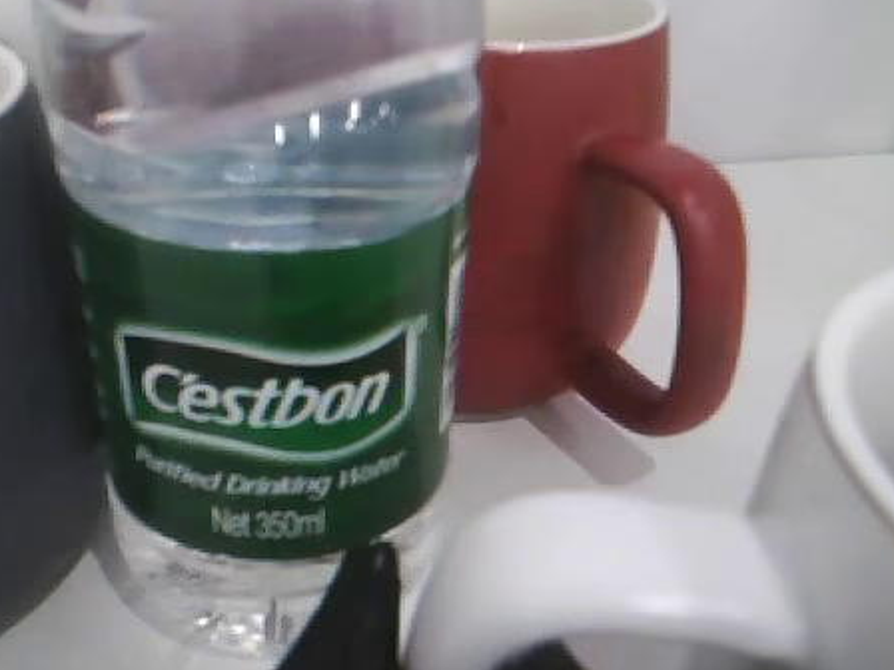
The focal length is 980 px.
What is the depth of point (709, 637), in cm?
7.9
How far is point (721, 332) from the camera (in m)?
0.175
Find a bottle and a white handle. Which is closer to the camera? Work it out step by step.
Bottle: at (262, 94), depth ~ 11.4 cm
White handle: at (549, 567), depth ~ 8.1 cm
Comparison: 8.1 < 11.4
Closer to the camera: white handle
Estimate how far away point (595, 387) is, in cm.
20.4
